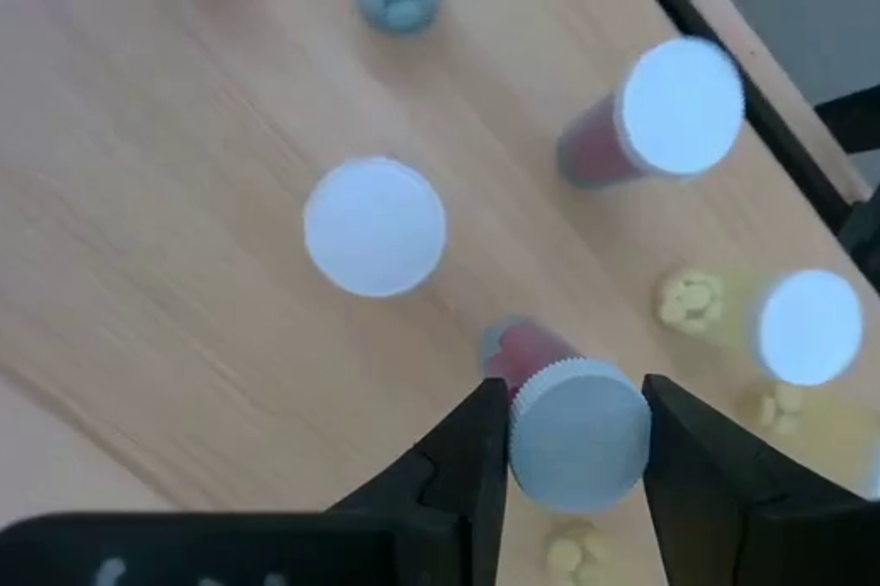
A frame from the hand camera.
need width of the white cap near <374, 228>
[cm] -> 2.6 cm.
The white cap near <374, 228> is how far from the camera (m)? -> 0.103 m.
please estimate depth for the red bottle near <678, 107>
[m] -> 0.110 m.
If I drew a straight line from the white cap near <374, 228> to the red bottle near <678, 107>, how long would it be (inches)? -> 2.5 in.
